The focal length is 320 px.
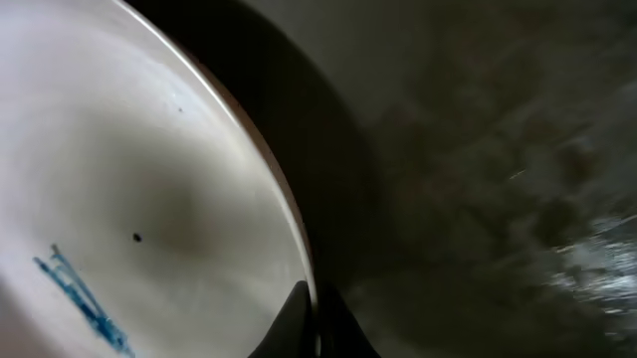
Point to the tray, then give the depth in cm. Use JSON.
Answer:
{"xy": [478, 149], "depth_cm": 8.0}

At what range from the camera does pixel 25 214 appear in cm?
13.1

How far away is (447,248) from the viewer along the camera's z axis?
0.092 meters

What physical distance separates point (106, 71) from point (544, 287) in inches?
5.62

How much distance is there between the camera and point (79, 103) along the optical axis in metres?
0.106

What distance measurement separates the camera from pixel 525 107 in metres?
0.074

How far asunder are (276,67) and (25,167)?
111 millimetres

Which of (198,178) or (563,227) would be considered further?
(198,178)

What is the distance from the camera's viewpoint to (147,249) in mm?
119

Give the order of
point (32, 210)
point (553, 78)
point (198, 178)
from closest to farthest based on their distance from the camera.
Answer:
point (553, 78) → point (198, 178) → point (32, 210)

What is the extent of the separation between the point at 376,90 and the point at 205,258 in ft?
0.260

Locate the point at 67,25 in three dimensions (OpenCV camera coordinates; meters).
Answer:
(-0.076, -0.046, 0.097)

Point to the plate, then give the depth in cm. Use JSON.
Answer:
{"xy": [130, 199], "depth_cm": 11.3}

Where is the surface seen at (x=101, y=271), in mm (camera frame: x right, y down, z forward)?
(-87, 38, 129)

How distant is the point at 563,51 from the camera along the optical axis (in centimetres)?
6.9

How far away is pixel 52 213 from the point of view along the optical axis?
0.127 m

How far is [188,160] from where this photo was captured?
101 millimetres

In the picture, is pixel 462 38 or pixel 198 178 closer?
pixel 462 38

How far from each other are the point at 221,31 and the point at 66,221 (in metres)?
0.101
